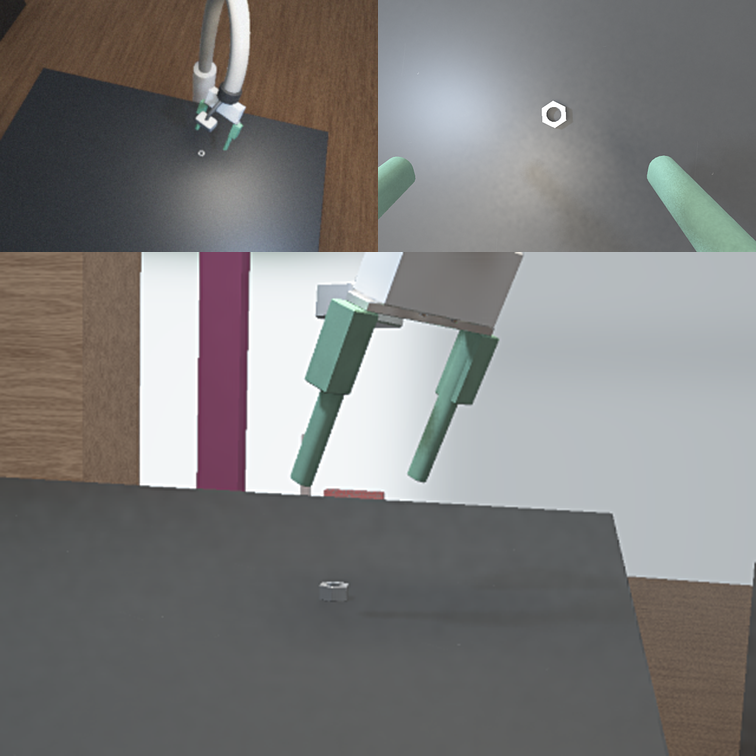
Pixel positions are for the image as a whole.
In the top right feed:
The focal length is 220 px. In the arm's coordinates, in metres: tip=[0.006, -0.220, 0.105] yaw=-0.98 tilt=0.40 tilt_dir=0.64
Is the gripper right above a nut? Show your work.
Nut: at (553, 106)
Where the gripper would land: (542, 152)
Gap right in the image ≈ 0.010 m
Gap up in the image ≈ 0.039 m
Image right, in the arm's axes = (cos(yaw), sin(yaw)) = (cos(-0.98), sin(-0.98)) = (0.557, -0.830)
Image up, in the arm's axes = (-sin(yaw), cos(yaw)) = (0.830, 0.557)
Move = gap right * image right + gap up * image up = 0.010 * (0.557, -0.830) + 0.039 * (0.830, 0.557) = (0.038, 0.013) m
Target = tip + move = (0.006, -0.220) + (0.038, 0.013) = (0.044, -0.207) m
Distance to move = sqrt(0.038^2 + 0.013^2) = 0.040 m
Lined up (within 0.02 m)? 0.040 >= 0.02, so no
